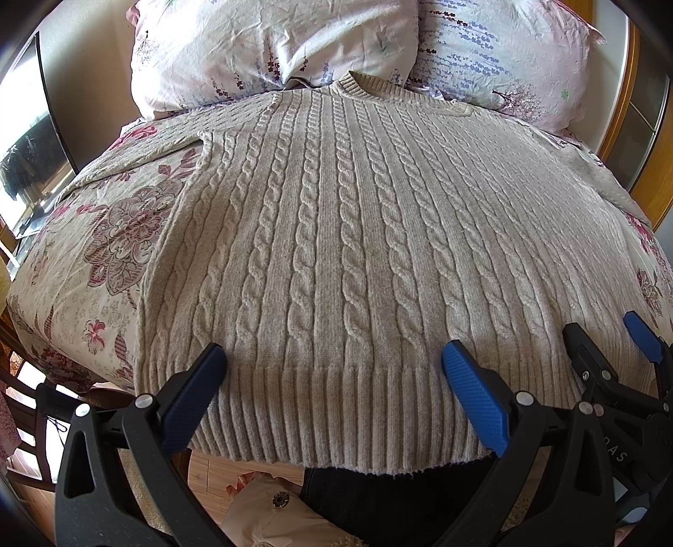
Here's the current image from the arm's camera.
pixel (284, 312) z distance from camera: 11.9 cm
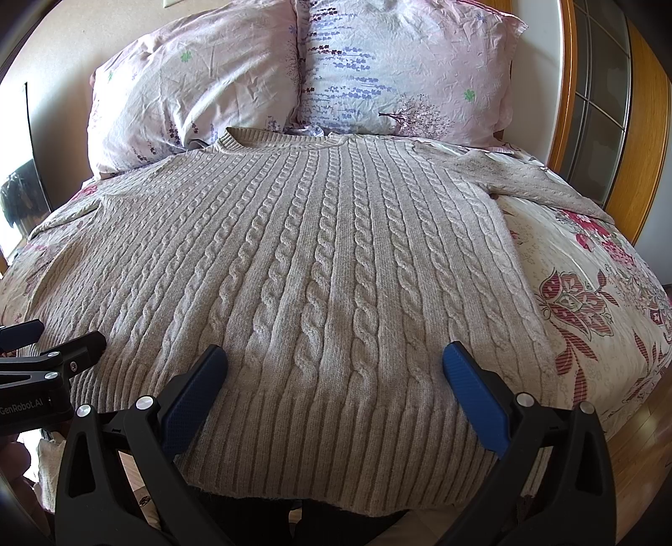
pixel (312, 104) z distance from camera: 40.4 cm
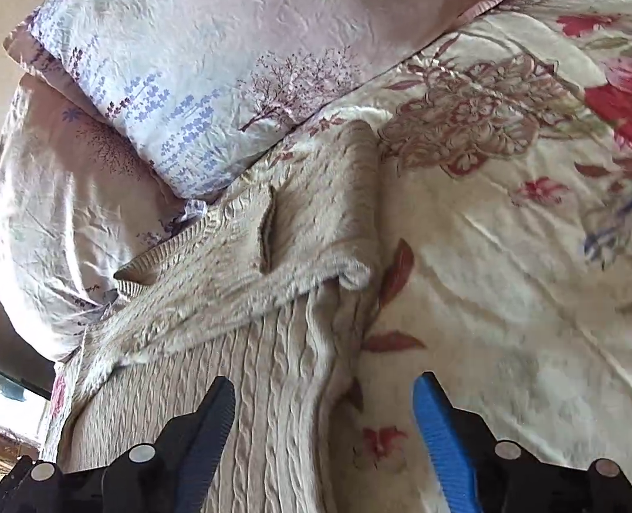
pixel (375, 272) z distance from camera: 18.3 cm
